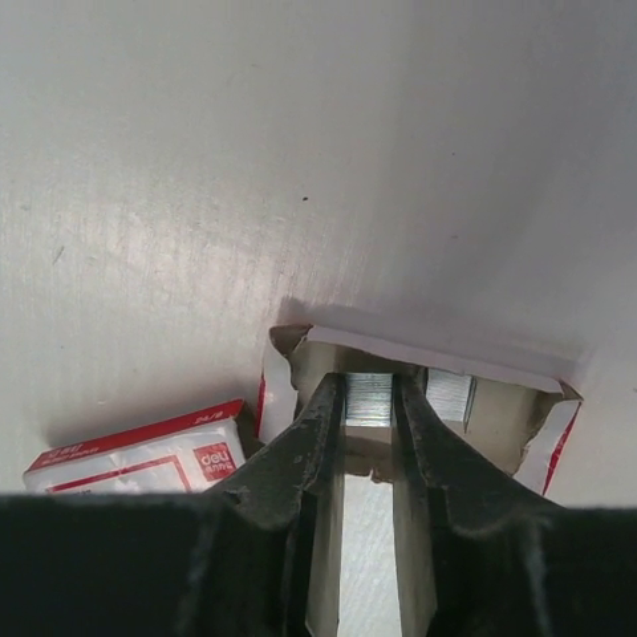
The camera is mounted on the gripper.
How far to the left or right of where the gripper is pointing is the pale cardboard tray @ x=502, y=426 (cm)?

It's 3 cm to the right.

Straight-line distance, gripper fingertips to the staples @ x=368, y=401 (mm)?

5 mm in a straight line.

